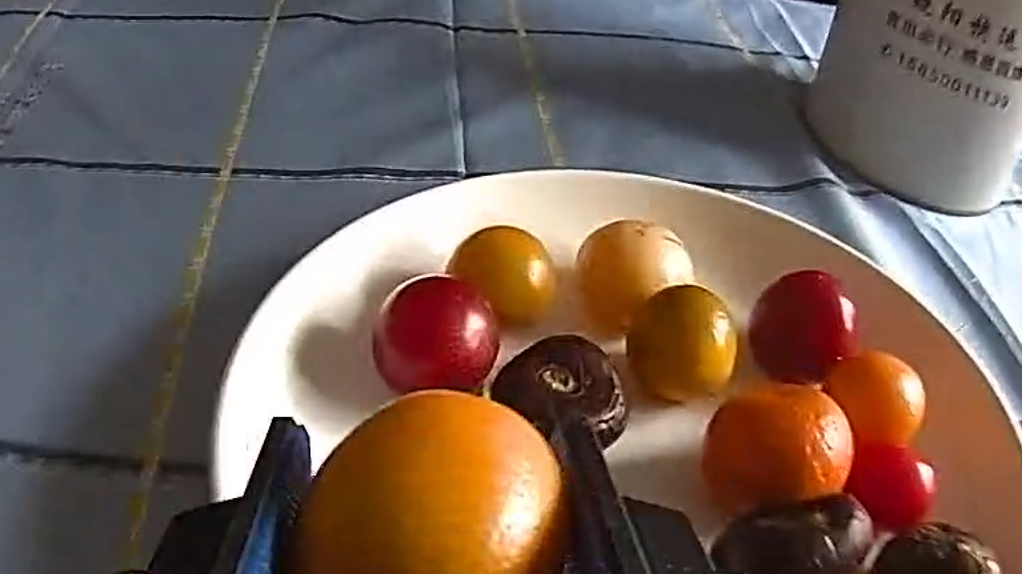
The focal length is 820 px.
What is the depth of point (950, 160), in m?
0.376
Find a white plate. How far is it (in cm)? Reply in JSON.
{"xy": [307, 324], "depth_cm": 25.5}
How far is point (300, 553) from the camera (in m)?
0.098
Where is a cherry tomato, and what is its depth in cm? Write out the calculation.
Location: (436, 333)
Edges: (372, 334), (499, 334)
Apparent span = 499 - 372 = 127 px
Physical span: about 3.8 cm
Depth = focal length * physical span / apparent span = 820 * 3.8 / 127 = 24.5 cm
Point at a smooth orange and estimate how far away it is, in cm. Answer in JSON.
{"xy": [433, 537], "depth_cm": 9.1}
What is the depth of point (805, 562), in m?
0.170
